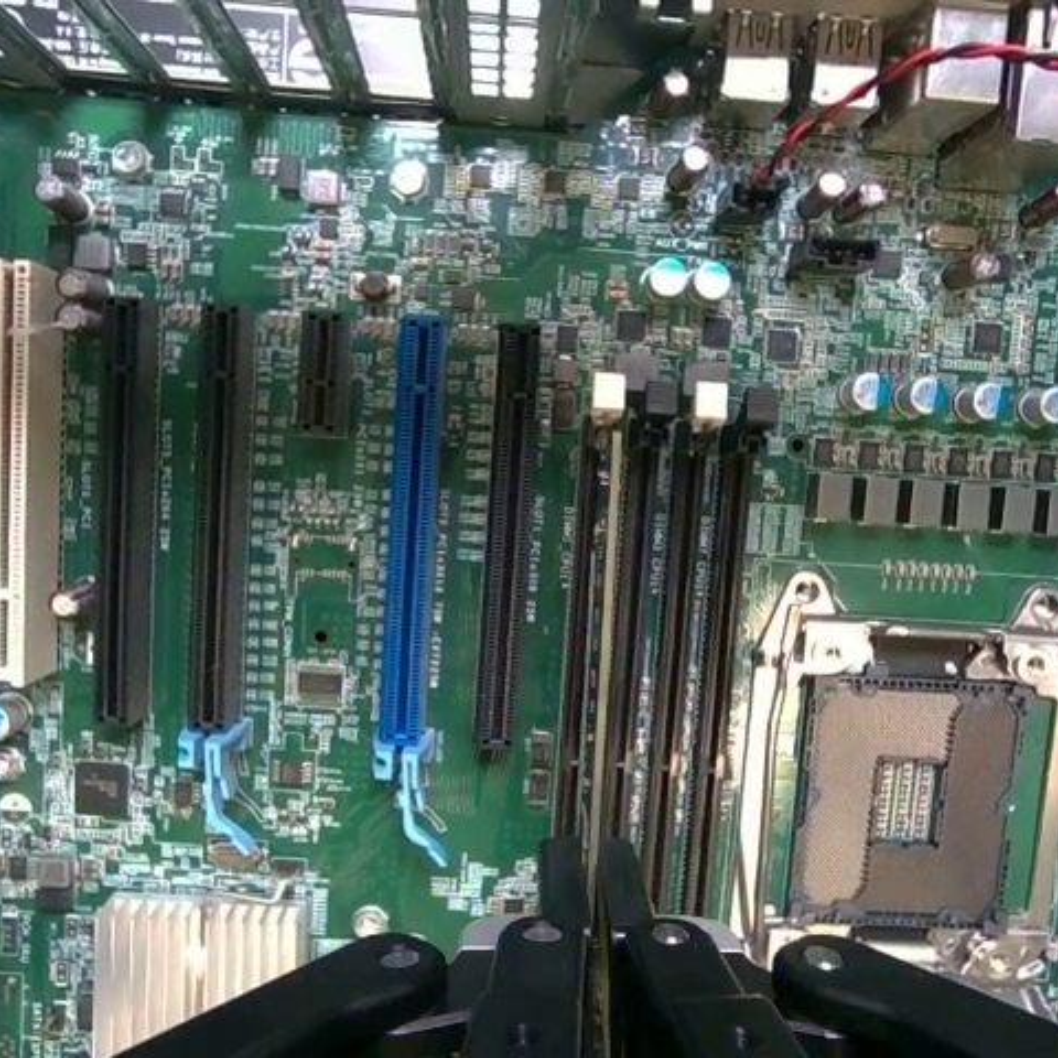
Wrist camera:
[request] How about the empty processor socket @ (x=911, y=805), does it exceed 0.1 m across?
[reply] No
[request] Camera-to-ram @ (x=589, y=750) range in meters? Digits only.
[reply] 0.198
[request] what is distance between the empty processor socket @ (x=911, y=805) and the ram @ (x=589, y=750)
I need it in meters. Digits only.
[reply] 0.077
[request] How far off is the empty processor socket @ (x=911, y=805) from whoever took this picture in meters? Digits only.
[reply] 0.202
